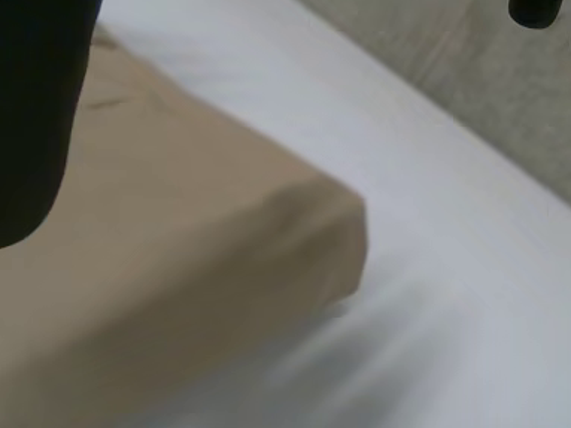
* **the spot at (254, 105) distance from the spot at (237, 97) (cm):** 1.3
* **line length the spot at (191, 427) to the spot at (258, 392) (cm):** 3.2
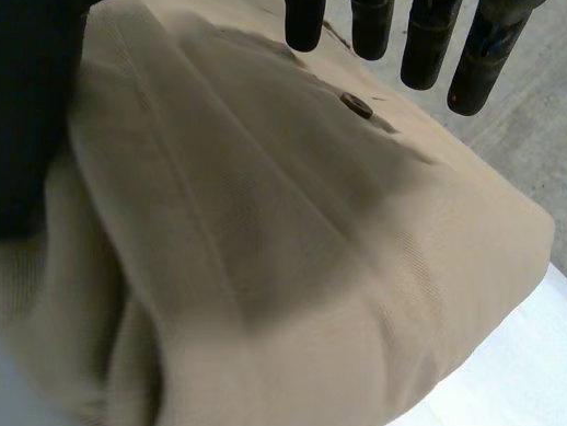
* **the spot at (502, 403) distance from the spot at (502, 382) (cm):** 1.8
* **line length the spot at (497, 364) to the spot at (553, 330) (cm):** 14.8
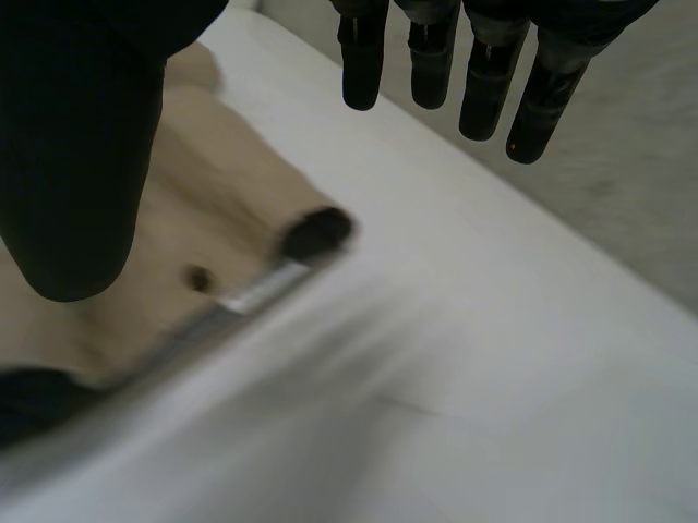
* **the spot at (200, 335) distance from the spot at (63, 457) (cm):** 8.9
* **line length the spot at (335, 50) to the spot at (600, 424) (cm):** 76.6
